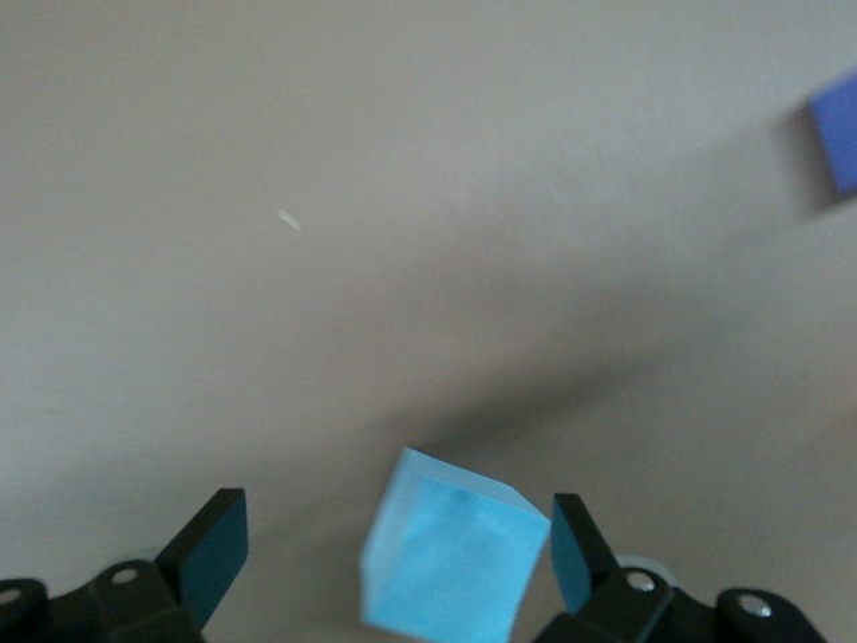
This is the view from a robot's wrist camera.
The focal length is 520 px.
The blue block at (x=457, y=539) is positioned to the gripper's right.
In this image, the depth of the blue block at (x=457, y=539) is roughly 21.7 cm.
According to the wrist camera, the blue block at (x=457, y=539) sits relative to the claw's center line at 3.1 cm down.
